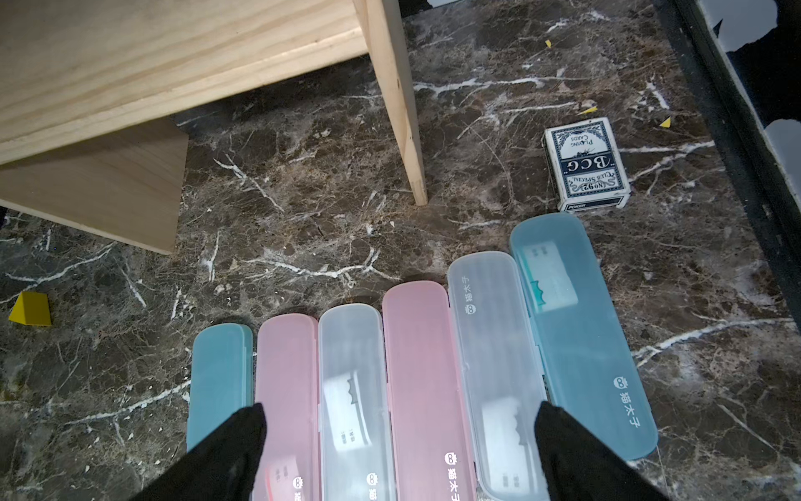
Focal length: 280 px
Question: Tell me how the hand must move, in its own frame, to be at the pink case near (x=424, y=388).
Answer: Right 0.027 m, then down 0.155 m, then forward 0.141 m

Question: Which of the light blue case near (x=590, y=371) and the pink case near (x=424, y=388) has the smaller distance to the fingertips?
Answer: The pink case

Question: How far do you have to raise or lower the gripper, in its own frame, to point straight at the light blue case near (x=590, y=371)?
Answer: Down 0.117 m

